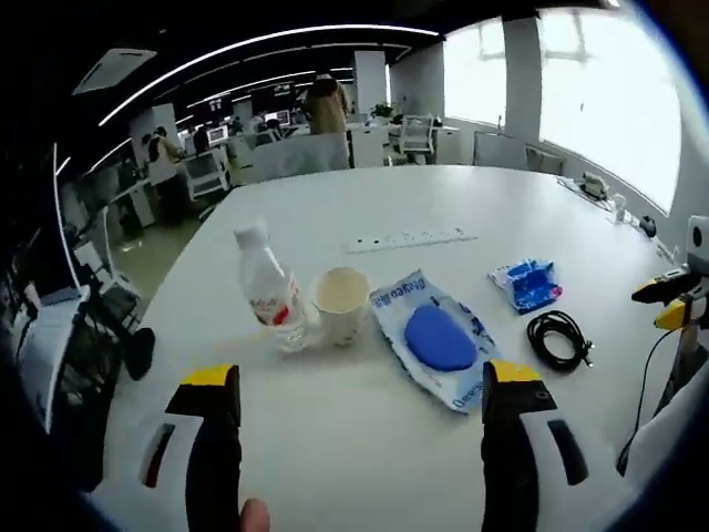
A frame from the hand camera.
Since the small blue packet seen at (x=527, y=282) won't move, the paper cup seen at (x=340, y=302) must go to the right in the image to meet it.
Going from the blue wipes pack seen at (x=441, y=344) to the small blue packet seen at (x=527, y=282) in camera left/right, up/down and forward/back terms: 18.5 cm to the right, 6.9 cm up and 5.8 cm forward.
